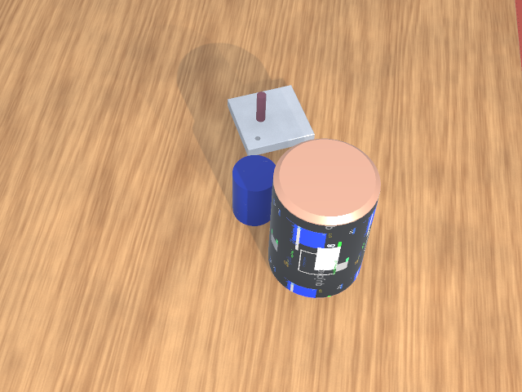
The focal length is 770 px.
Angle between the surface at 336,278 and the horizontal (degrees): 90
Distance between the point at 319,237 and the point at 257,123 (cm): 19.2
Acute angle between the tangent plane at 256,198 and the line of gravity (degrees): 0
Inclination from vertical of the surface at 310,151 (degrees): 90
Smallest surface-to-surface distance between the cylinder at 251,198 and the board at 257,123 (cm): 3.6
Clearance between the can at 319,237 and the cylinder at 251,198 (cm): 1.4
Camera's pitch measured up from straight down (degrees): 36
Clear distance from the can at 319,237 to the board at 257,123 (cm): 7.8
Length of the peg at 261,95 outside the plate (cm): 3.0
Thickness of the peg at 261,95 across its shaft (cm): 0.8
